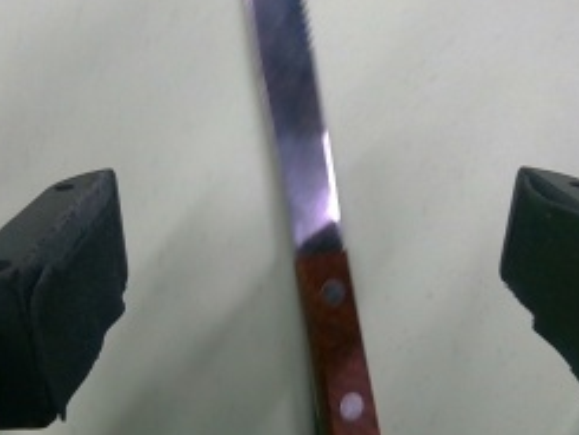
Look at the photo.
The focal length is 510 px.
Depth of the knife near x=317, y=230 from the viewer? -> 5.2 inches.
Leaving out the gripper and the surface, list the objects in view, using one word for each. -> Knife
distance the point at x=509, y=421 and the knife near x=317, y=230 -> 3.0 inches.
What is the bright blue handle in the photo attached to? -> The handle is reddish-brown, attached to a blade.
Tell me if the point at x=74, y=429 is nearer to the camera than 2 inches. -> Nope.
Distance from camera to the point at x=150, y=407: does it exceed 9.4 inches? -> Nope.
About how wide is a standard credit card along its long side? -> A standard credit card is about 8.6 centimetres along its long side.
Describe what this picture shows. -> A knife with a shiny, partly serrated blade and a reddish-brown handle lies on a pale surface between two dark gripper fingers.
